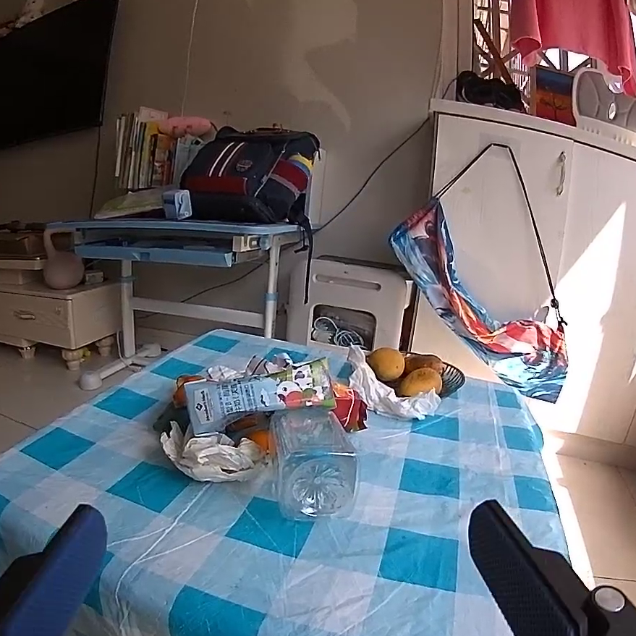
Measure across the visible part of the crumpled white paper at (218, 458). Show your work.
Physical size ≈ 8.1 cm
Endpoints: (161, 445), (256, 468)
Apparent size = √((256 − 161)² + (468 − 445)²) = 98 px
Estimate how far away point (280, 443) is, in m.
0.324
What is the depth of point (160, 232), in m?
1.284
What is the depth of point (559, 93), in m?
1.118
